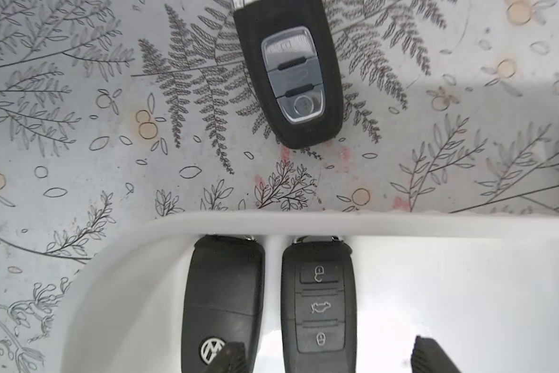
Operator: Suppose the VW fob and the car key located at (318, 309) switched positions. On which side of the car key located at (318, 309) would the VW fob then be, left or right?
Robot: right
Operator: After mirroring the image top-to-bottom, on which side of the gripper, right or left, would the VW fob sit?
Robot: left
